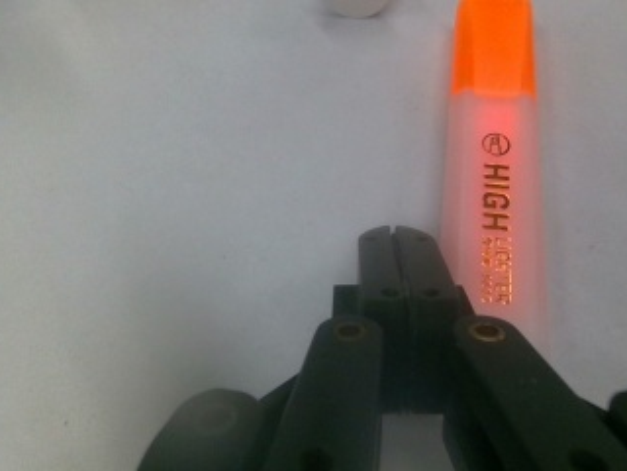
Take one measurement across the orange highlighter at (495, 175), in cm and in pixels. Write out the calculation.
Actual size ≈ 2.4 cm
Endpoints: (445, 177), (539, 174)
Size in the image = √((539 − 445)² + (177 − 174)²) = 94 px
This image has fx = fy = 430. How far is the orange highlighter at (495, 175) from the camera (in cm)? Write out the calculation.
Distance from the camera = focal length × actual size ÷ size in the image = 430 × 2.4 ÷ 94 = 11.0 cm
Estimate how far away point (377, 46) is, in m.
0.146
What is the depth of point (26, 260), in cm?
12.7
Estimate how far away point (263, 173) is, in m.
0.131
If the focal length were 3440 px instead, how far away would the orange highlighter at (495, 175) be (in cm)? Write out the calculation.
Distance from the camera = focal length × actual size ÷ size in the image = 3440 × 2.4 ÷ 94 = 87.8 cm
